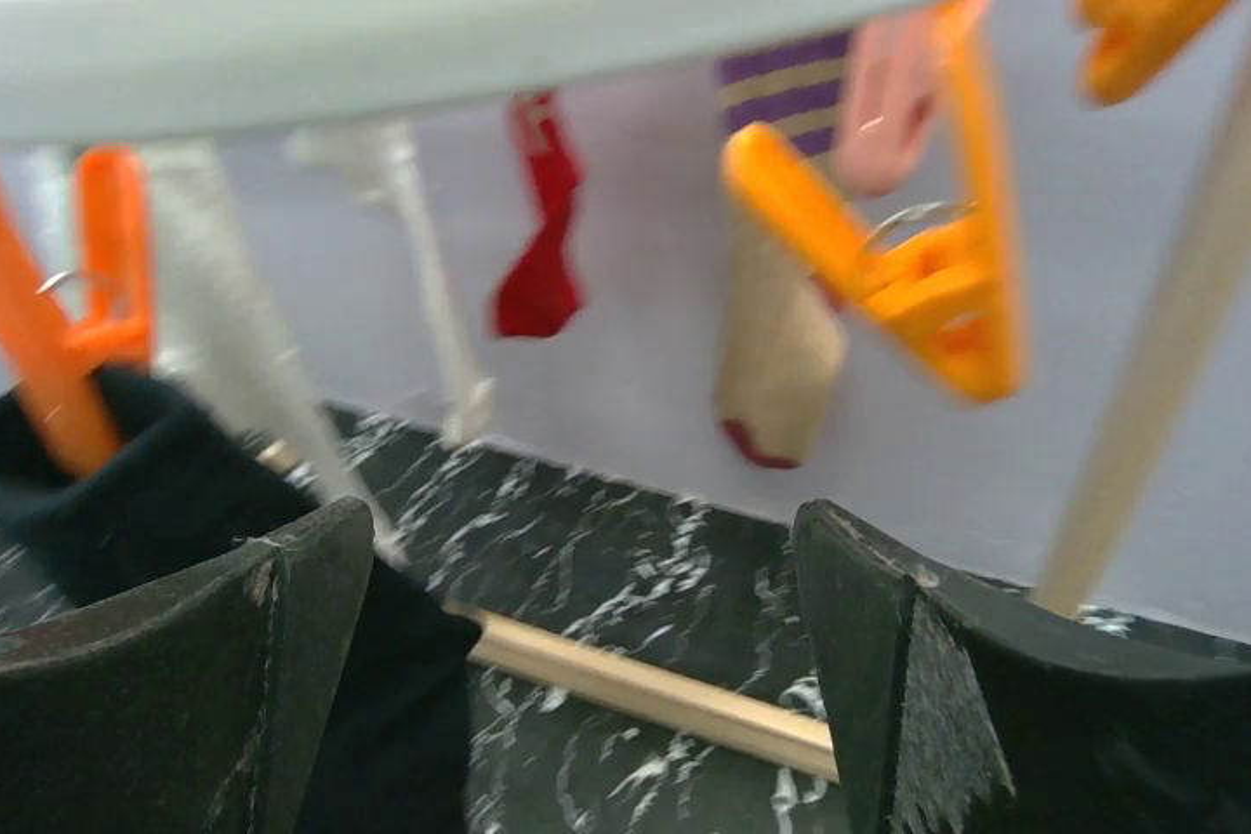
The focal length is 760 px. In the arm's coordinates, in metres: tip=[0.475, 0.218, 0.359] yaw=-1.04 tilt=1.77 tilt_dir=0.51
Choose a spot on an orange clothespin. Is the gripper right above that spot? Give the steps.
Orange clothespin: pixel (56, 348)
Where the gripper would land: below the image
Offset right in the image ≈ -0.079 m
Offset up in the image ≈ 0.000 m
Image right, in the arm's axes = (cos(yaw), sin(yaw)) = (cos(-1.04), sin(-1.04)) = (0.506, -0.862)
Image up, in the arm's axes = (-sin(yaw), cos(yaw)) = (0.862, 0.506)
Move = offset right × image right + offset up × image up = -0.079 × (0.506, -0.862) + 0.000 × (0.862, 0.506) = (-0.040, 0.068) m
Goal = tip + move = (0.475, 0.218) + (-0.040, 0.068) = (0.435, 0.286) m
Length of the move = √((-0.040)² + 0.068²) = 0.079 m
Lined up (within 0.02 m)? 0.079 ≥ 0.02, so no
